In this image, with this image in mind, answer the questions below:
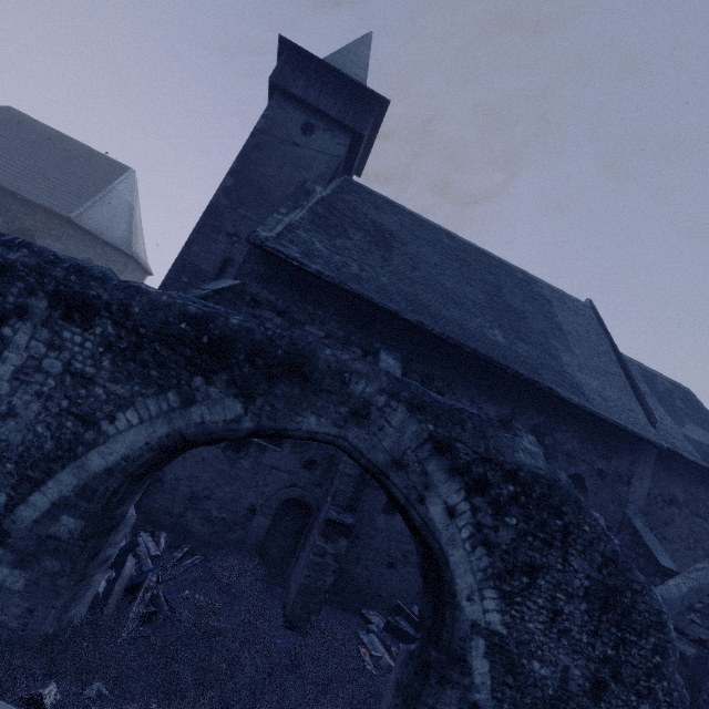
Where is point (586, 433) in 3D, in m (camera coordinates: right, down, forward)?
(6.88, 2.35, 10.52)

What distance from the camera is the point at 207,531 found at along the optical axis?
26.5ft

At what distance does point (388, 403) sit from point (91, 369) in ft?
12.6

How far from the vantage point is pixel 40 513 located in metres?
4.18

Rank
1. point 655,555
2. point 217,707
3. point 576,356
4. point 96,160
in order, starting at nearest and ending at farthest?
1. point 217,707
2. point 655,555
3. point 576,356
4. point 96,160

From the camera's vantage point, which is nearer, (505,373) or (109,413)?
(109,413)

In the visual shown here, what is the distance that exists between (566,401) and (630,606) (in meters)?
6.09

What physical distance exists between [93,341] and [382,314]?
6.64 meters

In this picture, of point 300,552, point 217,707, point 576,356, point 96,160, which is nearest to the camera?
point 217,707

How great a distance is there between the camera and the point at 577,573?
4.85 meters

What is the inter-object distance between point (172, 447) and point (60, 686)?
2530 millimetres

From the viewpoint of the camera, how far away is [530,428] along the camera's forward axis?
10.1 m

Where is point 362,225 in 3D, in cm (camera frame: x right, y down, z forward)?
(29, -445, 1223)

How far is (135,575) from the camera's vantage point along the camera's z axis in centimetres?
576

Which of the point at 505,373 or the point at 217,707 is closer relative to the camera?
the point at 217,707

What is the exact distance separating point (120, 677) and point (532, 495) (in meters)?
5.63

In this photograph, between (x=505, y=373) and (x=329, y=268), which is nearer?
(x=329, y=268)

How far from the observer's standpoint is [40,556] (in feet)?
13.5

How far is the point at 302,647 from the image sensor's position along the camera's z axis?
5.91 metres

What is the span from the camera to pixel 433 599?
4824mm

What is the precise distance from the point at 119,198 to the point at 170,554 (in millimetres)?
18404

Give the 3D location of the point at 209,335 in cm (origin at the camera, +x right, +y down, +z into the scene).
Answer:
(-192, -26, 471)

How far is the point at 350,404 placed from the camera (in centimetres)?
480
